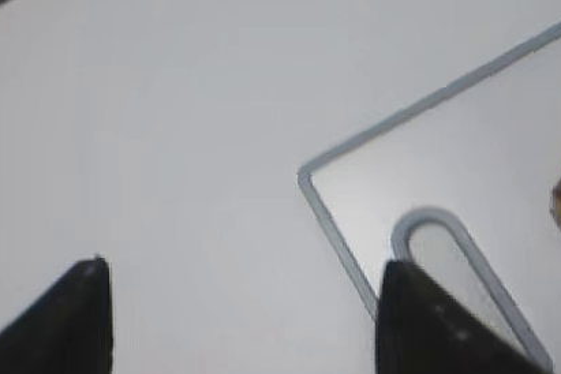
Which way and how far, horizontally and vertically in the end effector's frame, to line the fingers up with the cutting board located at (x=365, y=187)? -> Right by 0.075m, down by 0.096m
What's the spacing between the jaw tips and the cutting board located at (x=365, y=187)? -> Roughly 0.284m
